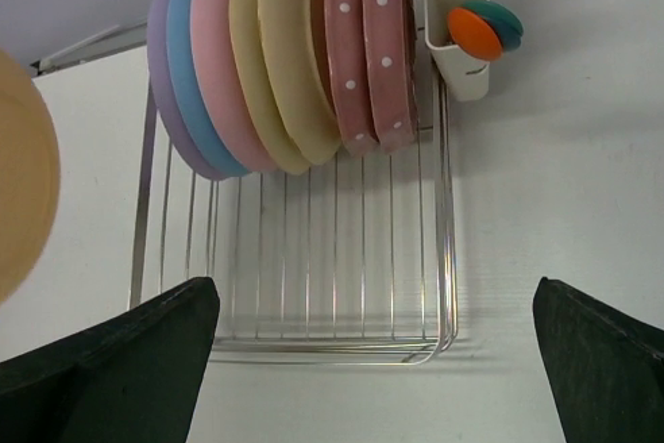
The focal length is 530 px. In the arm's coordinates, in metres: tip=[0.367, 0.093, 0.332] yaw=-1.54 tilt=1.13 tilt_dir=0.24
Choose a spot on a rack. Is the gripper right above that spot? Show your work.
Rack: at (329, 262)
Going straight down, the gripper lands at: (540, 319)
Offset right in the picture ≈ -0.200 m
Offset up in the picture ≈ 0.060 m
Picture right, in the arm's axes = (cos(yaw), sin(yaw)) = (cos(-1.54), sin(-1.54)) = (0.031, -1.000)
Picture up, in the arm's axes = (-sin(yaw), cos(yaw)) = (1.000, 0.031)
Move = offset right × picture right + offset up × picture up = -0.200 × (0.031, -1.000) + 0.060 × (1.000, 0.031) = (0.054, 0.202) m
Target = tip + move = (0.367, 0.093) + (0.054, 0.202) = (0.421, 0.295) m
Length of the move = √(0.054² + 0.202²) = 0.209 m
Lined up (within 0.02 m)? 0.209 ≥ 0.02, so no
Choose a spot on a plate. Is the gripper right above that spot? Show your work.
Plate: at (261, 103)
Going straight down, the gripper lands at: (540, 319)
Offset right in the picture ≈ -0.165 m
Offset up in the picture ≈ 0.156 m
Picture right, in the arm's axes = (cos(yaw), sin(yaw)) = (cos(-1.54), sin(-1.54)) = (0.031, -1.000)
Picture up, in the arm's axes = (-sin(yaw), cos(yaw)) = (1.000, 0.031)
Move = offset right × picture right + offset up × picture up = -0.165 × (0.031, -1.000) + 0.156 × (1.000, 0.031) = (0.151, 0.170) m
Target = tip + move = (0.367, 0.093) + (0.151, 0.170) = (0.518, 0.263) m
Length of the move = √(0.151² + 0.170²) = 0.227 m
Lined up (within 0.02 m)? 0.227 ≥ 0.02, so no
